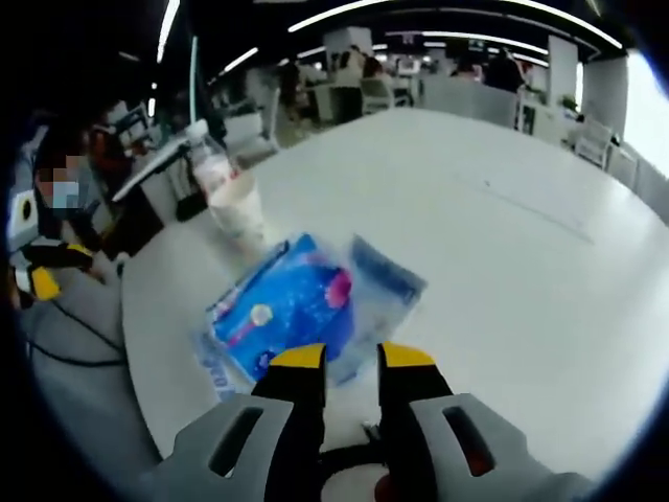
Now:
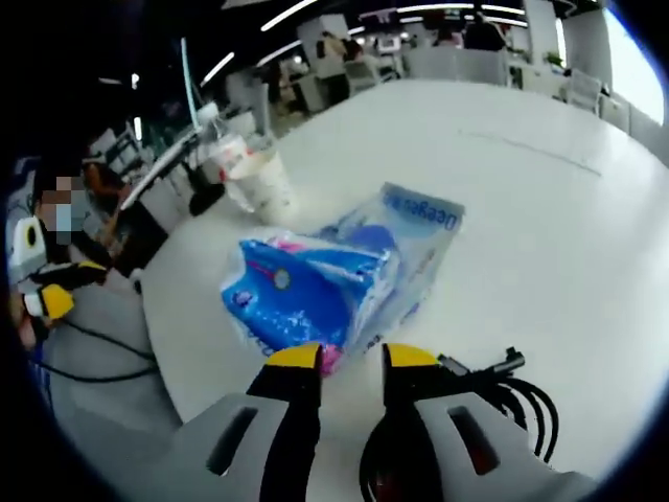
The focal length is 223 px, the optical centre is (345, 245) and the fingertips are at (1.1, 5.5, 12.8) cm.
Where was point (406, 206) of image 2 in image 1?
[369, 266]
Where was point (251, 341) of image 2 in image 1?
[206, 368]
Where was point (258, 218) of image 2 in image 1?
[233, 243]
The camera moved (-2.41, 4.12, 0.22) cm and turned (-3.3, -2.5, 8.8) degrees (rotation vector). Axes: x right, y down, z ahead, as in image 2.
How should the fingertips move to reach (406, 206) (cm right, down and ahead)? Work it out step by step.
Same point in image 1: (369, 266)
Lens distortion: small
With the camera's turn undone = (369, 266) rotated by (3.3, 2.5, -8.8) degrees = (381, 249)
Shift in y = 249 − 206 = 43 px
Pixels from centre = 249 − 245 = 4 px
Depth = (focal length × move down − pixels from centre × move ahead) ÷ shift = (223 × 4.12 − 4 × 0.22) ÷ 43 = (918.76 − 0.88) ÷ 43 = 917.88 ÷ 43 = 21.3 cm
Right of the camera ≈ 6.0 cm
Down from the camera ≈ -3.8 cm
Offset = (right, down, depth) − fingertips = (6.0, -3.8, 21.3) − (1.1, 5.5, 12.8) = (4.9, -9.3, 8.5) cm
Between the fingers? no
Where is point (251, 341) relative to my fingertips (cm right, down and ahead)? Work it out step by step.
Same point in image 1: (206, 368)
Lens distortion: too large to triangulate
Depth ≈ 15.2 cm
Right of the camera ≈ -7.4 cm
Down from the camera ≈ 7.6 cm
Offset = (right, down, depth) − fingertips = (-7.4, 7.6, 15.2) − (1.1, 5.5, 12.8) = (-8.5, 2.1, 2.4) cm
Between the fingers? no
